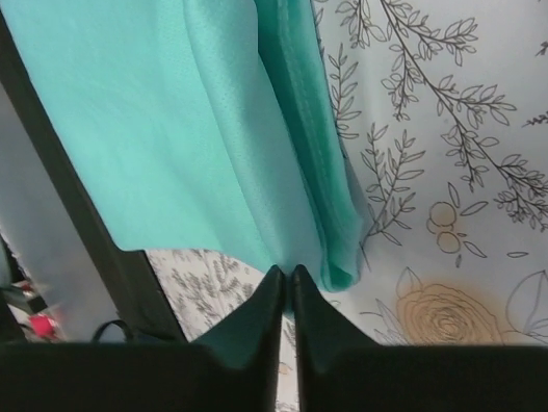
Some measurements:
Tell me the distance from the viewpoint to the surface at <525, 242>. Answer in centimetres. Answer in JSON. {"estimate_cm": 11.9}
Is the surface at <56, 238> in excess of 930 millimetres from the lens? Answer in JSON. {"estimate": false}
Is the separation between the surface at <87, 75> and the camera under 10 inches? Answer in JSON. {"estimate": true}
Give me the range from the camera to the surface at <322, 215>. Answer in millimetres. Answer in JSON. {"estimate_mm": 156}
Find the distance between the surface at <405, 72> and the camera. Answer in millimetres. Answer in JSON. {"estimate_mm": 125}
